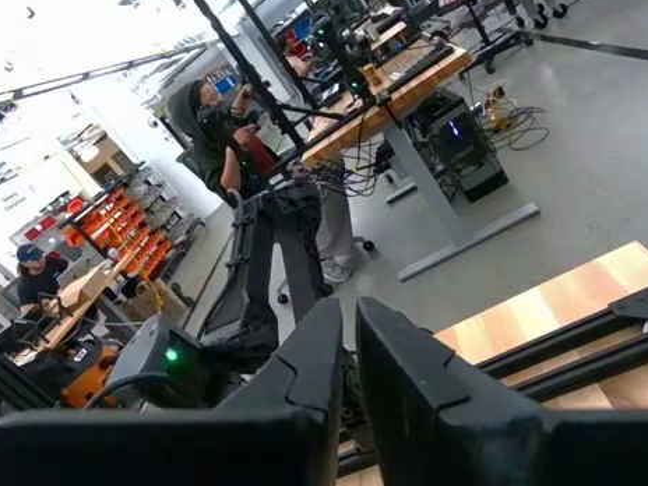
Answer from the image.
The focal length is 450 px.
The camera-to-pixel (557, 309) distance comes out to 0.61 m.
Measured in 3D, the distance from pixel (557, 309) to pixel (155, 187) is 5.28 m.
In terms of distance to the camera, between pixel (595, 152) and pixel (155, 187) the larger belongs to pixel (155, 187).
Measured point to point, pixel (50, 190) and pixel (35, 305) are 1.73 m apart.
